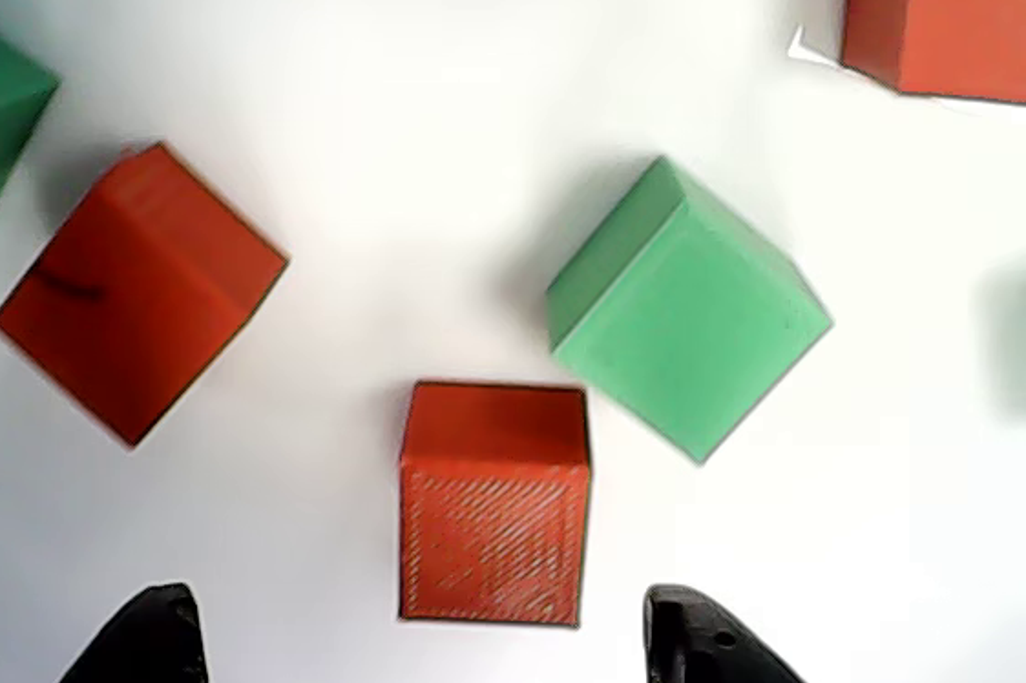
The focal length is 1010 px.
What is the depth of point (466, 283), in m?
0.117
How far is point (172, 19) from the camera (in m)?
0.106
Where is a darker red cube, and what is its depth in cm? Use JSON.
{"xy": [497, 462], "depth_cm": 10.9}
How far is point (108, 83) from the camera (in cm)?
10.9
